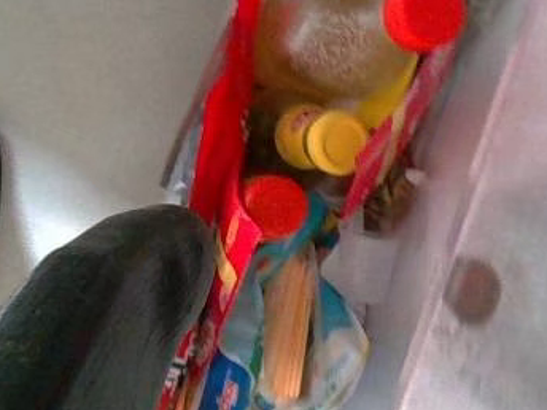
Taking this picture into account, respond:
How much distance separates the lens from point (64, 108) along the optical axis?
582mm

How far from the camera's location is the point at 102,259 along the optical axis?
0.075 meters

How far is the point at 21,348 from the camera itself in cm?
6.2

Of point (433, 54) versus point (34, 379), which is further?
point (433, 54)

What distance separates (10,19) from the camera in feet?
1.817

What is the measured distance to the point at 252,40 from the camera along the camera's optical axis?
26.2 centimetres

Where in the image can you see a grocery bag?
(248,347)

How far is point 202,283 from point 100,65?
52.0 cm

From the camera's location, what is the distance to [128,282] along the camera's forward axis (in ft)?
0.241

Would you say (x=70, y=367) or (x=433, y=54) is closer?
(x=70, y=367)

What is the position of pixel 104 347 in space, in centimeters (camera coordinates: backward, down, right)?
(-6.7, 1.4, -1.7)

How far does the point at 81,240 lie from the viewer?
0.081 meters

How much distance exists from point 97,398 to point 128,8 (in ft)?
1.825

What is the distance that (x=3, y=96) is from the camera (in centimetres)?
56.7

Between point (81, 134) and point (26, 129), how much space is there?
45 mm

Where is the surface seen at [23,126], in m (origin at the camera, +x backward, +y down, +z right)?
(-0.576, -0.068, -0.215)
